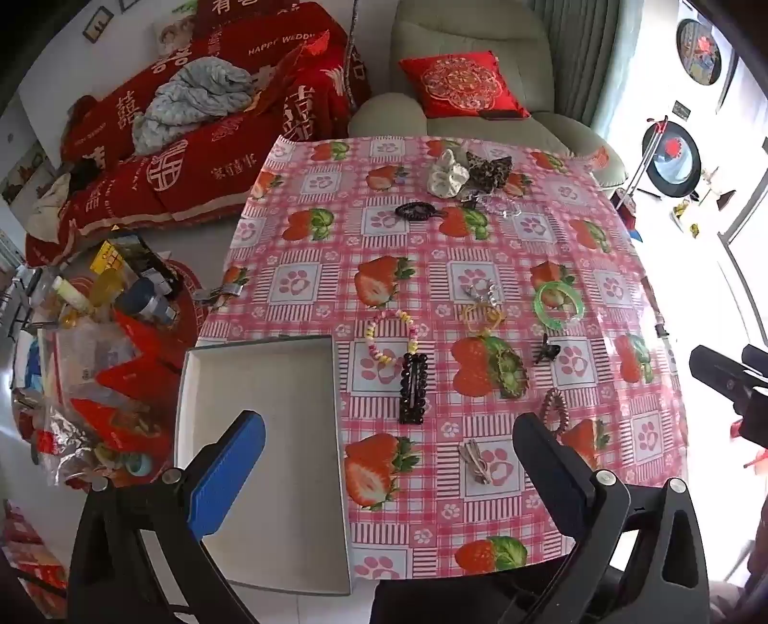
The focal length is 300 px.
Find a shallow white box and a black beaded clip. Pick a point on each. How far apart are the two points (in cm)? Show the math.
Shallow white box: pixel (283, 534), depth: about 25.4 cm
Black beaded clip: pixel (414, 365), depth: about 33.1 cm
Difference across the image: about 23.5 cm
Depth difference = 33.1 - 25.4 = 7.7 cm
Distance = sqrt(difference across the image^2 + depth difference^2) = sqrt(23.5^2 + 7.7^2) = 24.7 cm
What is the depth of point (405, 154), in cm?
54.7
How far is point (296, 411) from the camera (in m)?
0.320
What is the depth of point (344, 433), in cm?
31.3
